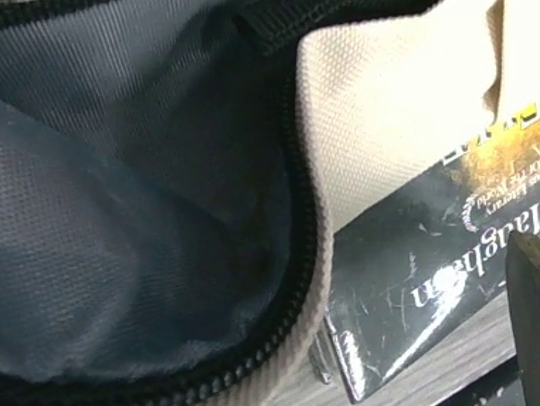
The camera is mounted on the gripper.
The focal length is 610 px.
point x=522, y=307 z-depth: 5 inches
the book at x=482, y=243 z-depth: 7 inches
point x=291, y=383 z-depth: 7 inches
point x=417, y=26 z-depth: 4 inches
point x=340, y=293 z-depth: 6 inches
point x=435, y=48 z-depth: 5 inches
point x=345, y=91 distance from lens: 4 inches
